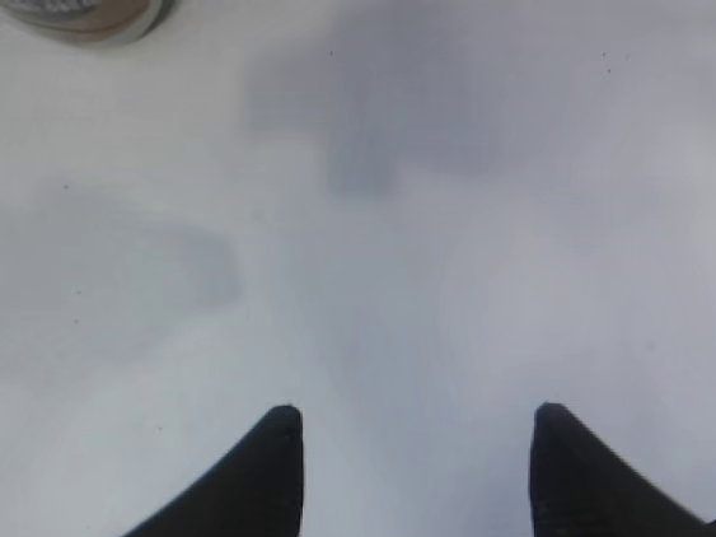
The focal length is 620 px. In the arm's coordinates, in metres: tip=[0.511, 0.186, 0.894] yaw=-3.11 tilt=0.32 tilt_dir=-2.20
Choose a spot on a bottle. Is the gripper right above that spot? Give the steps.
Bottle: at (80, 22)
Going straight down, the gripper lands at: (353, 333)
Error right in the image ≈ -0.077 m
Error up in the image ≈ 0.095 m
Image right, in the arm's axes = (cos(yaw), sin(yaw)) = (cos(-3.11), sin(-3.11)) = (-1.000, -0.032)
Image up, in the arm's axes = (-sin(yaw), cos(yaw)) = (0.032, -1.000)
Move = error right * image right + error up * image up = -0.077 * (-1.000, -0.032) + 0.095 * (0.032, -1.000) = (0.080, -0.093) m
New position = tip + move = (0.511, 0.186) + (0.080, -0.093) = (0.591, 0.093) m
Distance to move = sqrt(0.080^2 + (-0.093)^2) = 0.123 m
Lined up (within 0.02 m)? 0.123 >= 0.02, so no
